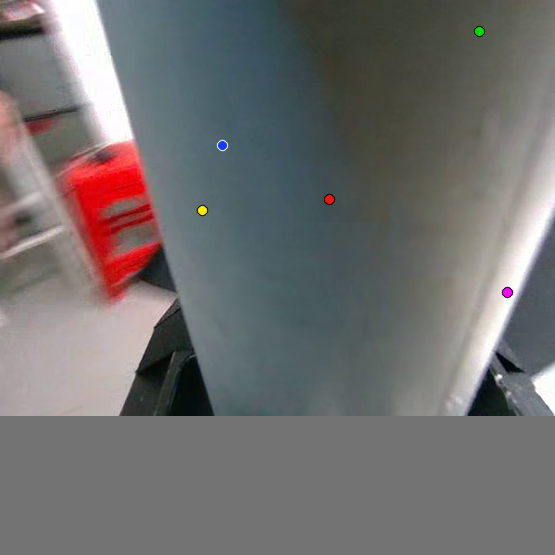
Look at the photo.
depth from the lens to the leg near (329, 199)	43 millimetres
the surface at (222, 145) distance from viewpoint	43 millimetres
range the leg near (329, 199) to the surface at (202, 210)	18 millimetres
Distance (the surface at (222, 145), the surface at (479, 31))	31 millimetres
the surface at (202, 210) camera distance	49 millimetres
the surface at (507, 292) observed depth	60 millimetres
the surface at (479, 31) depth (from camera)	38 millimetres
